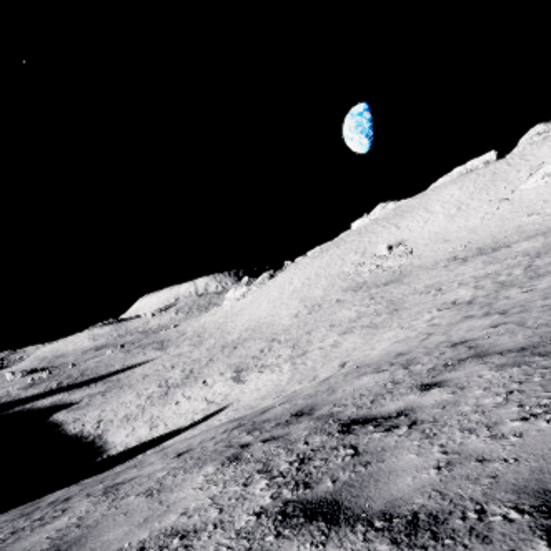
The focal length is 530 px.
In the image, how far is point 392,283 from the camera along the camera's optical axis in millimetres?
51649

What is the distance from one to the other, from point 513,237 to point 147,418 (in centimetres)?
3494

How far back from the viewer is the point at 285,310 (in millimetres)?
67878

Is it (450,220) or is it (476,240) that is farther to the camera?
(450,220)

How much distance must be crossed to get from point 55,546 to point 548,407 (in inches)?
173

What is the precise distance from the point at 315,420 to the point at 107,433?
39074 millimetres

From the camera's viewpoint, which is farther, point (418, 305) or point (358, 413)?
point (418, 305)

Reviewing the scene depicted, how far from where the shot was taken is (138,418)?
140ft

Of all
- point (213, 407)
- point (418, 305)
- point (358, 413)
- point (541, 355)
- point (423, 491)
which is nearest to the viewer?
point (423, 491)

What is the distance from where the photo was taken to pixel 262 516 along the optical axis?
11.4 feet

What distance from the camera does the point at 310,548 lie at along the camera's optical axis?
2.68 metres

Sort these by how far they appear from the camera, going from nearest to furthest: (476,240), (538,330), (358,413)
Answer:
1. (358,413)
2. (538,330)
3. (476,240)

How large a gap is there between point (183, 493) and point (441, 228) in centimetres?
6246

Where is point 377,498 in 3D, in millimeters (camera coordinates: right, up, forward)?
(613, -1356, 3026)

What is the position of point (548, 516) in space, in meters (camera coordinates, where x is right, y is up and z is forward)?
(1.23, -1.09, 2.14)

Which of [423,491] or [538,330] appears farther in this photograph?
[538,330]

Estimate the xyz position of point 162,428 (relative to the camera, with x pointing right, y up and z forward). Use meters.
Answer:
(-7.39, -10.43, 36.07)

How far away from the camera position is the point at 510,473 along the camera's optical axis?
2.71 m

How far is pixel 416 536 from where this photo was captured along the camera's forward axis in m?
2.39

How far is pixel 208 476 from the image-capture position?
17.3 feet

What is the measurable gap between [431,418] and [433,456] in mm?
949

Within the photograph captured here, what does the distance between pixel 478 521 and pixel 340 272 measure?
67037 mm

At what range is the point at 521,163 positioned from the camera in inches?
2587
